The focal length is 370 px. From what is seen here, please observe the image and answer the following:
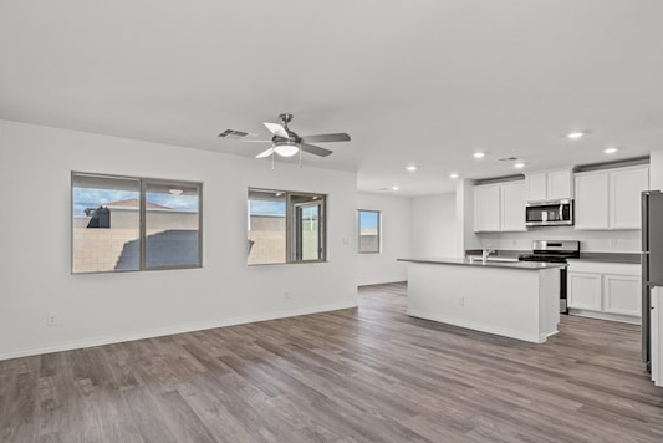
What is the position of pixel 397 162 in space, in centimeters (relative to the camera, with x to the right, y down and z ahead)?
(111, -98, 618)

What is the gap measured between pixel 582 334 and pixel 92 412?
224 inches

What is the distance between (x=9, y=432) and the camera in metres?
2.44

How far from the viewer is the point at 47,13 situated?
84.1 inches

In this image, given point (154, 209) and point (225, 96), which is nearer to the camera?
point (225, 96)

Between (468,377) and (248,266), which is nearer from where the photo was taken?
(468,377)

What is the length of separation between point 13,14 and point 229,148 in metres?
3.10

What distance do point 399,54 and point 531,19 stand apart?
2.65 feet

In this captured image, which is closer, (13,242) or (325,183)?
(13,242)

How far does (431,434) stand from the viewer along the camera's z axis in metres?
2.37

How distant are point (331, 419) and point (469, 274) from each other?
3.40 meters

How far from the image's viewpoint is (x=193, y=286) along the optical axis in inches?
203

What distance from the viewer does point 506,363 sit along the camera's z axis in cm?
373

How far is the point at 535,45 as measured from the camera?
97.6 inches

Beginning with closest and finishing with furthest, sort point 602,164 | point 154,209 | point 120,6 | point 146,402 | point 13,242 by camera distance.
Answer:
point 120,6, point 146,402, point 13,242, point 154,209, point 602,164

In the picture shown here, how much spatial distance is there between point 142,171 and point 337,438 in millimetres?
4114

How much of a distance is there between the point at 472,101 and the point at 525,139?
1801 millimetres

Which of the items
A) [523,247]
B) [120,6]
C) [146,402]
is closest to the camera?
[120,6]

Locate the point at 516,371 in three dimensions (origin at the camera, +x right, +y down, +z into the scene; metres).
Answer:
(1.81, 1.47, 3.52)

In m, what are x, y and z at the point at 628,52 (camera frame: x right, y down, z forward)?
(2.07, -1.17, 2.59)

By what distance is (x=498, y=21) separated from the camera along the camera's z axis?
2203mm

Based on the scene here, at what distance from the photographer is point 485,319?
5.03m

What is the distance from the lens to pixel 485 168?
22.2ft
